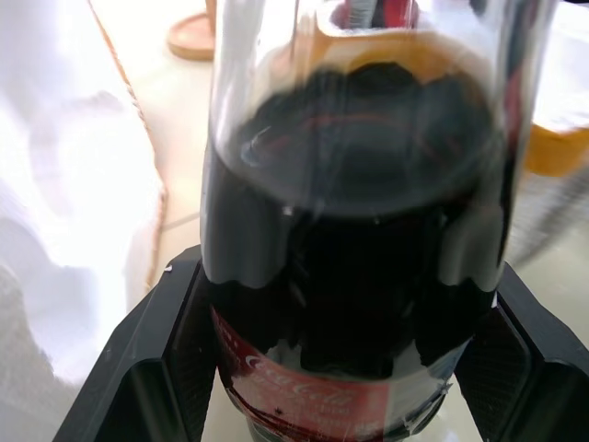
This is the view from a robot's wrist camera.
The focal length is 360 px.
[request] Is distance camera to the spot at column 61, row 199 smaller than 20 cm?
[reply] yes
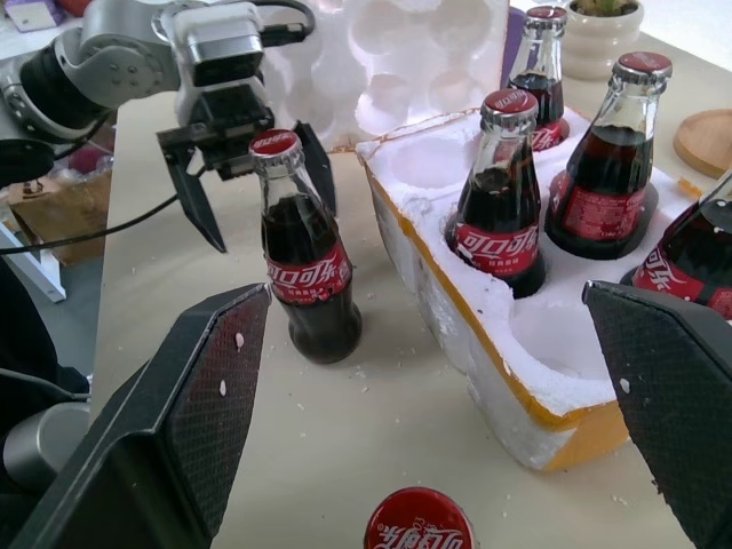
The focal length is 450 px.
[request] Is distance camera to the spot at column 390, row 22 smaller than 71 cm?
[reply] yes
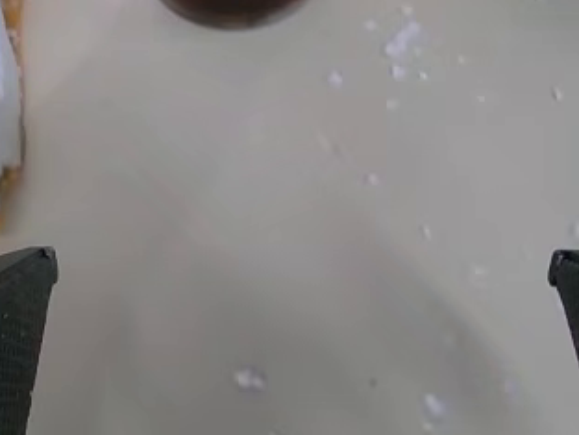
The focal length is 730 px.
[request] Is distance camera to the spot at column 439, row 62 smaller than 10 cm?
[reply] no
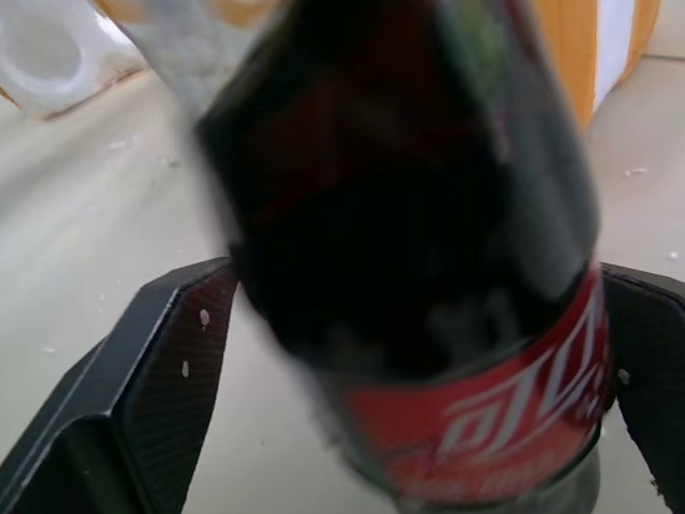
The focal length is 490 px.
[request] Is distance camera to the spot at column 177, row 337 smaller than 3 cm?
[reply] no
